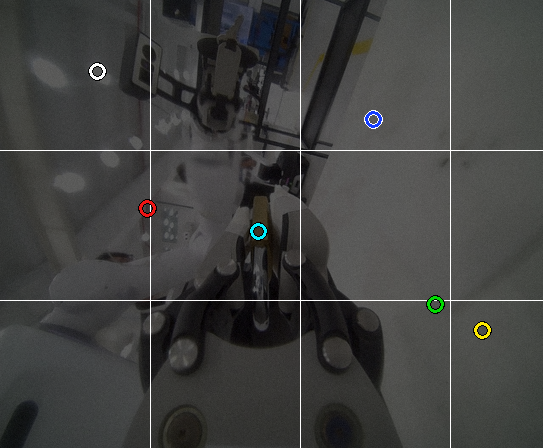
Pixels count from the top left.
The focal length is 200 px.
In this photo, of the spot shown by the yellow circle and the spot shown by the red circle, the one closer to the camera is the spot shown by the yellow circle.
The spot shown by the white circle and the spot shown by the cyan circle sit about 490.6 cm from each other.
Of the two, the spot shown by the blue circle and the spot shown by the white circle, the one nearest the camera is the spot shown by the blue circle.
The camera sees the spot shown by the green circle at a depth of 19.5 cm.
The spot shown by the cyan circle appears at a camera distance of 9.9 cm.
